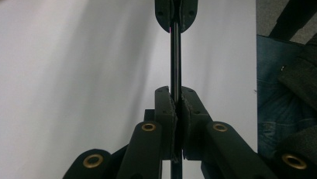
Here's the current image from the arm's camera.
Question: What distance is pixel (249, 94) from the camera at (millimetres)? A rough figure will do.
Answer: 169 millimeters

Question: Give me the range from the camera to pixel (190, 154). In millimetres, please. A rough figure will do.
Answer: 79 millimeters

Question: Would you say pixel (71, 106) sits under 100 millimeters away from the camera?
Answer: no

